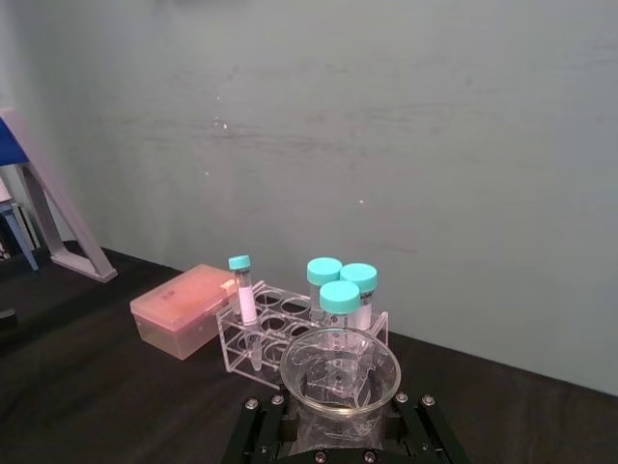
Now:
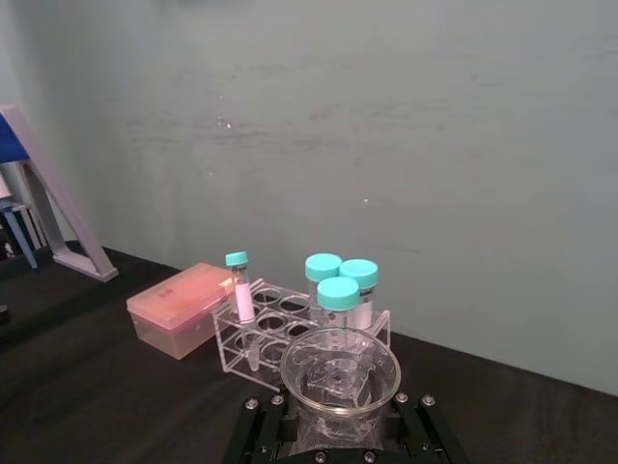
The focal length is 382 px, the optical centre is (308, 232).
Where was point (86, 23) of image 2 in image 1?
[81, 22]
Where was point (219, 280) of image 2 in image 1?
[221, 282]
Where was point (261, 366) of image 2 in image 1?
[263, 366]
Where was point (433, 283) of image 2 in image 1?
[427, 283]
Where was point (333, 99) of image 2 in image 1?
[330, 101]
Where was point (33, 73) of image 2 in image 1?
[25, 71]
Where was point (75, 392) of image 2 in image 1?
[81, 393]
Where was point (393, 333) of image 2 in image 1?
[391, 333]
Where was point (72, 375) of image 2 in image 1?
[77, 376]
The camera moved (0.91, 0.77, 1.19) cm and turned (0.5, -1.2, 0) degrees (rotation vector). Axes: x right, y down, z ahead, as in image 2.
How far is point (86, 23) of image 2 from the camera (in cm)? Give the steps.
Match in image 1: (81, 22)
Lens distortion: small
With the camera's turn undone = (81, 22) rotated by (-0.5, 1.2, 0) degrees = (93, 29)
Disparity in x = 93 − 86 = 7 px, too small to triangulate
Depth ≈ 95.8 cm
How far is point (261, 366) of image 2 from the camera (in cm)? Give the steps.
Match in image 1: (263, 366)
Lens distortion: small
With the camera's turn undone = (263, 366) rotated by (-0.5, 1.2, 0) degrees = (271, 369)
Disparity in x = 271 − 261 = 10 px
Pixels from centre = 271 − 308 = -37 px
Depth = (focal length × move right − pixels from centre × move ahead) ÷ disparity = (382 × 0.91 − (-37) × 1.19) ÷ 10 = (347.62 − (-44.03)) ÷ 10 = 391.65 ÷ 10 = 39.2 cm
